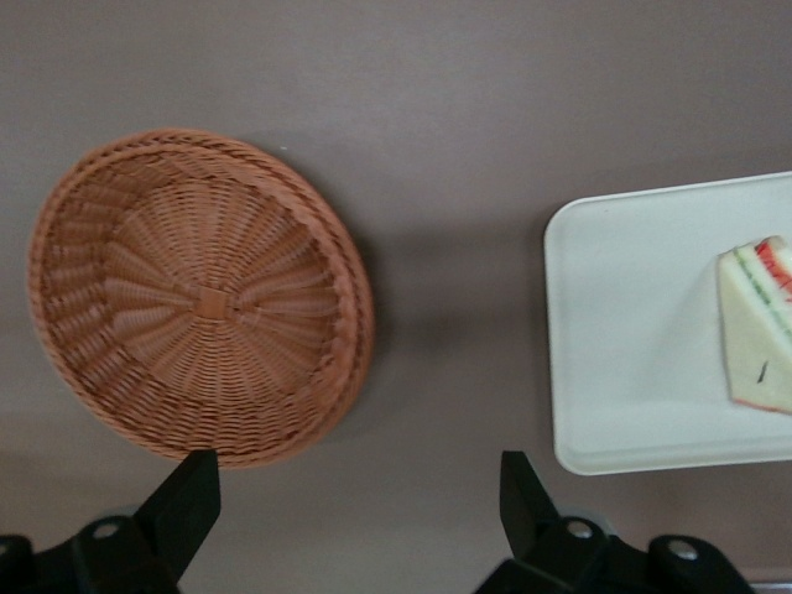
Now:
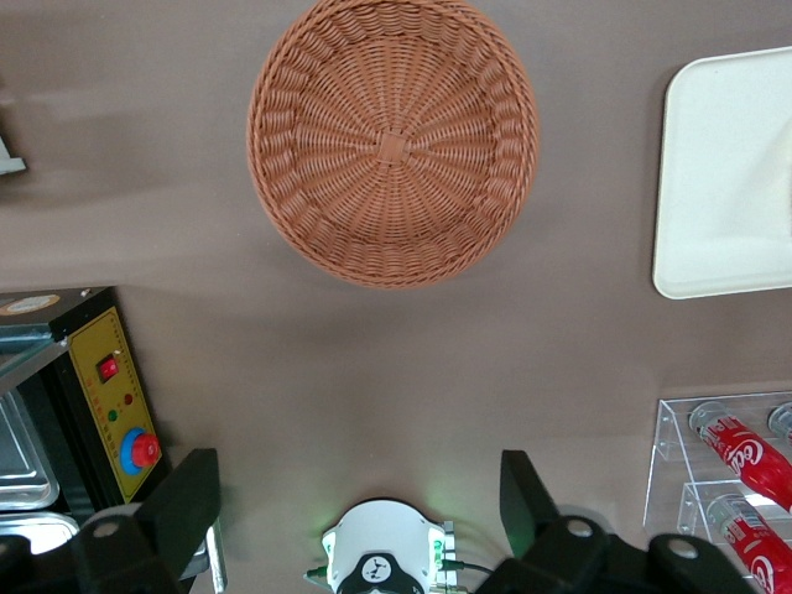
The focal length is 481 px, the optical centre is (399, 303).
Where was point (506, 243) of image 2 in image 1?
[371, 405]
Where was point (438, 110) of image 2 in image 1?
[265, 260]
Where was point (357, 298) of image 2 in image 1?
hidden
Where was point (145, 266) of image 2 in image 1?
out of view
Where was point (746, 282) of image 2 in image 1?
[678, 454]
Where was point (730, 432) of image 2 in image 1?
out of view
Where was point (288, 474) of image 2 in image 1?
out of view
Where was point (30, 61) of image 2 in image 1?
out of view
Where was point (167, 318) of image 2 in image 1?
out of view
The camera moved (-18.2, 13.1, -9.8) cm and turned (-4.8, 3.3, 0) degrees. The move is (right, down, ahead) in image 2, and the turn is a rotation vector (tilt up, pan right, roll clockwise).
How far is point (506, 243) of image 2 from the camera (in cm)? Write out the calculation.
Match in image 1: (371, 405)
Lens distortion: small
With the camera's turn undone = (371, 405) rotated by (4.8, -3.3, 0) degrees = (344, 364)
Shift in x = 344 - 506 = -162 px
Pixels from centre = 344 - 399 = -55 px
Depth = (focal length · move right - pixels from centre · move ahead) / shift = (481 · (-18.2) - (-55) · (-9.8)) / (-162) = (-8754.2 - 539) / (-162) = -9293.2 / (-162) = 57.4 cm
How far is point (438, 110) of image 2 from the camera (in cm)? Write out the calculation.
Match in image 1: (265, 260)
Lens distortion: small
With the camera's turn undone = (265, 260) rotated by (4.8, -3.3, 0) degrees = (233, 218)
Shift in x = 233 - 438 = -205 px
Pixels from centre = 233 - 399 = -166 px
Depth = (focal length · move right - pixels from centre · move ahead) / shift = (481 · (-18.2) - (-166) · (-9.8)) / (-205) = (-8754.2 - 1626.8) / (-205) = -10381 / (-205) = 50.6 cm
